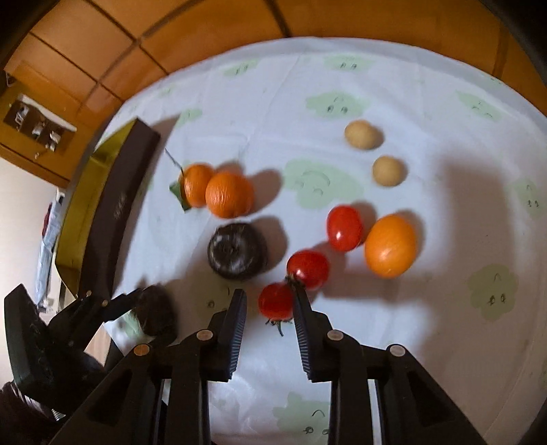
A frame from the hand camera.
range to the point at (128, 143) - 22.0 centimeters
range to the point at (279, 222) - 16.4 centimeters
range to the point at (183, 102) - 28.2 centimeters
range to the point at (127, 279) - 21.3 centimeters
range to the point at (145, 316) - 15.1 centimeters
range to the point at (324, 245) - 14.7 centimeters
